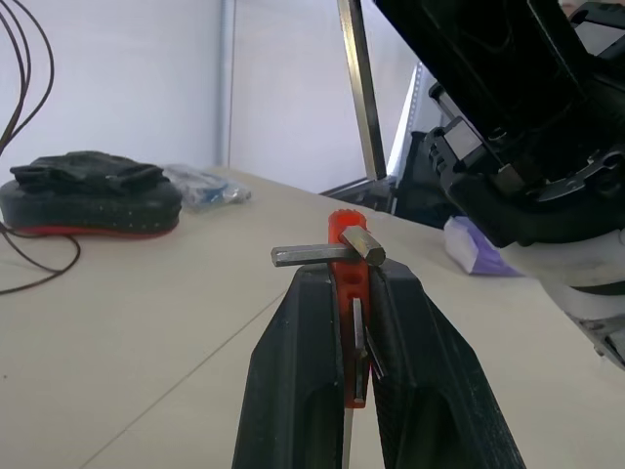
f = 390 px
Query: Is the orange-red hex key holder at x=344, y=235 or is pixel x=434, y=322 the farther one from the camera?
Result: orange-red hex key holder at x=344, y=235
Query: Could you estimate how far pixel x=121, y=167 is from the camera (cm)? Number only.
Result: 54.9
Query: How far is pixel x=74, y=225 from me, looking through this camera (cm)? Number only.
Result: 50.3
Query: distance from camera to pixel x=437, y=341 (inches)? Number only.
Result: 2.6
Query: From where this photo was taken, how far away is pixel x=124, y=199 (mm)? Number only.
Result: 512
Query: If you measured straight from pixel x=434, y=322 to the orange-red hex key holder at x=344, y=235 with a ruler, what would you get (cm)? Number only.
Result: 3.0
